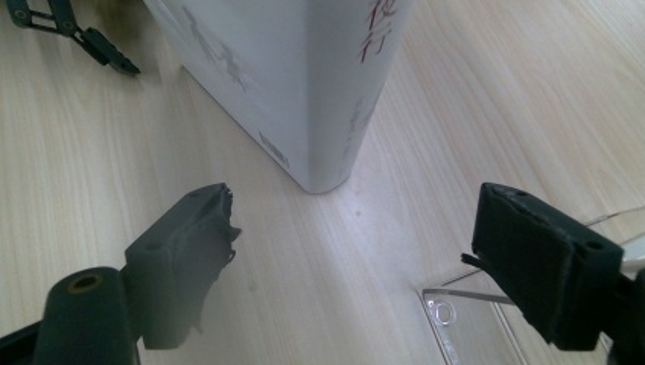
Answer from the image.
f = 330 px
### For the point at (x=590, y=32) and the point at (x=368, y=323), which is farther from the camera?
the point at (x=590, y=32)

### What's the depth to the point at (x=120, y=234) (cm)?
21.7 centimeters

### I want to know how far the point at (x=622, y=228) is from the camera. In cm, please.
23.4 centimeters

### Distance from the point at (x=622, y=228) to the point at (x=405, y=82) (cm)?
18.8 centimeters

